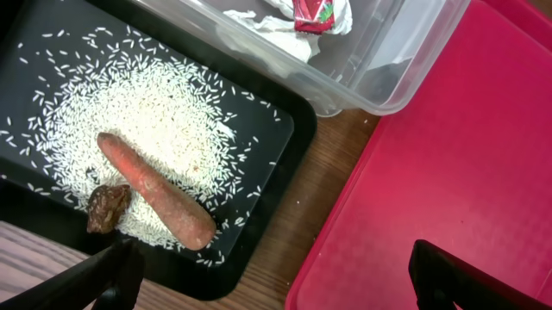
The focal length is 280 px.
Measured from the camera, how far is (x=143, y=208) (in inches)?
9.76

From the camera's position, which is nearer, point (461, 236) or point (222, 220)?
point (222, 220)

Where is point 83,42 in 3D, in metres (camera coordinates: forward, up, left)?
(0.232, 0.095, 0.163)

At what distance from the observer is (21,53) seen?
0.227 m

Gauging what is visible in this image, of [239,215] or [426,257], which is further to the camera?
[239,215]

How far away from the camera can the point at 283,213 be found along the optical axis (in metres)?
0.274

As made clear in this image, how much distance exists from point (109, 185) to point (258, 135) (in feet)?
0.451

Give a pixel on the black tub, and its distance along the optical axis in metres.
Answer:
[293,129], 0.265 metres

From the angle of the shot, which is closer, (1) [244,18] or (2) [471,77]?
(1) [244,18]

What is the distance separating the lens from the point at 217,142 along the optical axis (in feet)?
0.835

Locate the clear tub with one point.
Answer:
(389,70)

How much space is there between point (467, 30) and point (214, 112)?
271 millimetres

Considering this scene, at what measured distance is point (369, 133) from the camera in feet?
0.919

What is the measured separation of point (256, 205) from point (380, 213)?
0.422ft

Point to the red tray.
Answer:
(448,172)

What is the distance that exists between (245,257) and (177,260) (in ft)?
0.209

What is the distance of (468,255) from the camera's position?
0.308 meters

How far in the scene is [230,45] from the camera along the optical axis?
0.709ft

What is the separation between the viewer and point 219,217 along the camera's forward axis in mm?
260

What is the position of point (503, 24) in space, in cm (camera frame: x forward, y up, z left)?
(29.1, 13.8, -23.8)
